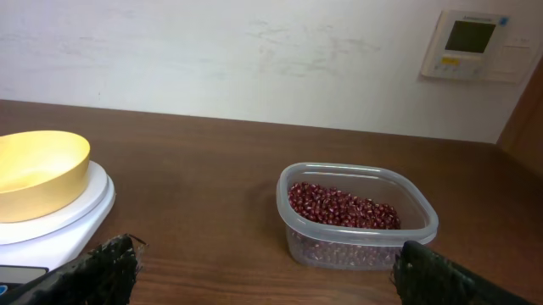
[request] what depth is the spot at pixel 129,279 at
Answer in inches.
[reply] 3.6 inches
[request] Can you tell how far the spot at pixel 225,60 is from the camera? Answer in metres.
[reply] 0.562 metres
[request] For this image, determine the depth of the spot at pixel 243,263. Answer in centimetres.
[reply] 29.3 centimetres
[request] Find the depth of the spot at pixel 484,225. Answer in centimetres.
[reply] 38.5 centimetres
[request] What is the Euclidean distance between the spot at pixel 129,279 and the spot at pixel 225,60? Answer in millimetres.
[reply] 526 millimetres
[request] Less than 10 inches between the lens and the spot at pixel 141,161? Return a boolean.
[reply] false
